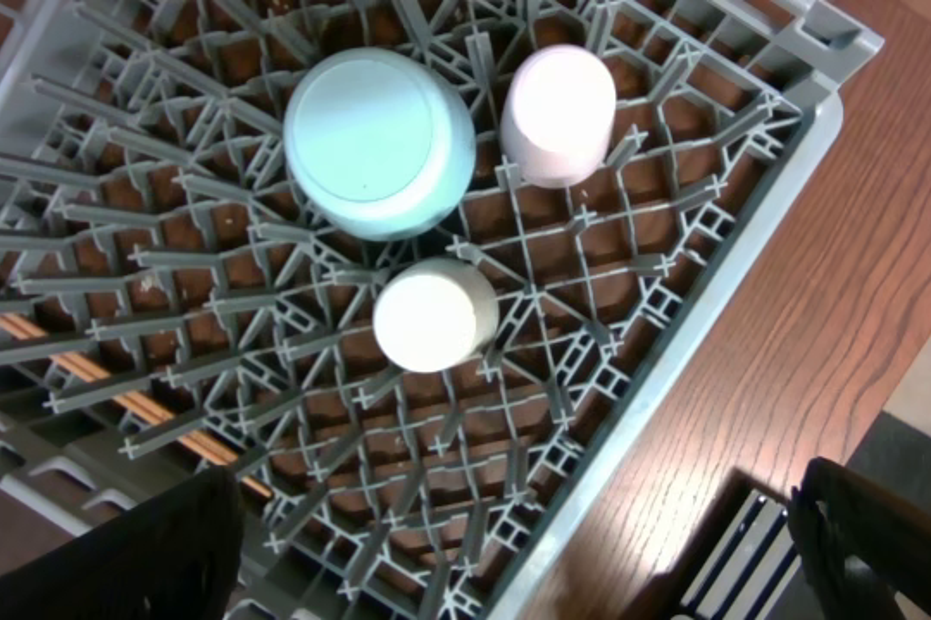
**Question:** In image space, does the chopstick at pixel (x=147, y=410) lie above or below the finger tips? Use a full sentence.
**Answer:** The chopstick at pixel (x=147, y=410) appears above the finger tips in the frame.

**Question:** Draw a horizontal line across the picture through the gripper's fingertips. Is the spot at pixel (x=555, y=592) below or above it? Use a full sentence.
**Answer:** In the picture, the spot at pixel (x=555, y=592) is below the gripper's fingertips.

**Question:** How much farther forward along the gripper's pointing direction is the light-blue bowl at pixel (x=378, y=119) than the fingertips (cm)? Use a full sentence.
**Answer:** Along where the gripper points, the separation between its tips and the light-blue bowl at pixel (x=378, y=119) is 26.1 centimetres.

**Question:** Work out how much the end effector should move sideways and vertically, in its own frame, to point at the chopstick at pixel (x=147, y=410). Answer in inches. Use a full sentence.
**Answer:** To center the chopstick at pixel (x=147, y=410) on the tool axis, the gripper moves 10.7 inches left and 6.7 inches down.

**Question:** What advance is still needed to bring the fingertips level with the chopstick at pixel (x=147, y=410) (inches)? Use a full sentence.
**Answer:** Ignoring sideways offset, the chopstick at pixel (x=147, y=410) is ahead of the fingertips along the gripper's axis by 10.6 inches.

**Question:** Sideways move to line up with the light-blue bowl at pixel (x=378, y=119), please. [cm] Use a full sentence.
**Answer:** The arm's lateral step to align the jaws with the light-blue bowl at pixel (x=378, y=119) is 7.6 centimetres left.

